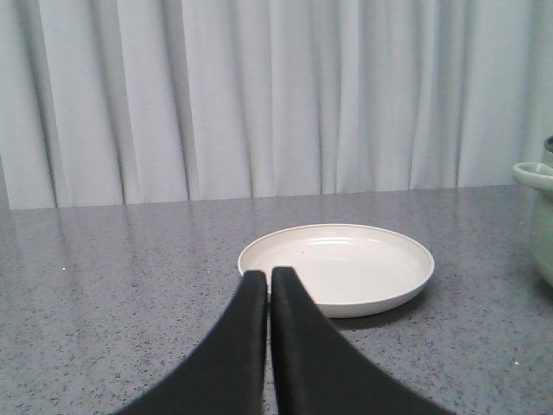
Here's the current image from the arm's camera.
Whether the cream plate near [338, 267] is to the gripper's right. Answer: Yes
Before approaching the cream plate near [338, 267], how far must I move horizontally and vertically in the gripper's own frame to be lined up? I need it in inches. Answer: 3.3 inches to the right and 7.0 inches down
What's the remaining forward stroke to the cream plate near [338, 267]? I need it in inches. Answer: 11.6 inches
